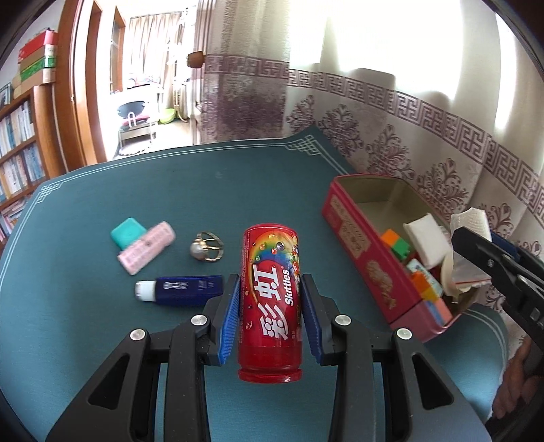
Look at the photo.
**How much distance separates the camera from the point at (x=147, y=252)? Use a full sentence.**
The z-distance from the camera to the point at (x=147, y=252) is 7.8 inches.

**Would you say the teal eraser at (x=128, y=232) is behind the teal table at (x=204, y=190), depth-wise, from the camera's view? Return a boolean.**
false

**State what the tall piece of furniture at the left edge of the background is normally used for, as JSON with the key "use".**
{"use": "storing books"}

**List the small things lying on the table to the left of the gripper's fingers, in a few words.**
teal block, pink cylinder, dark blue cylinder, shiny metal object

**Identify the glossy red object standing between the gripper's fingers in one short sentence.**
It is a red bottle with a printed label.

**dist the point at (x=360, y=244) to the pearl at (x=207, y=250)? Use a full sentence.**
distance from the point at (x=360, y=244) to the pearl at (x=207, y=250) is roughly 6.9 inches

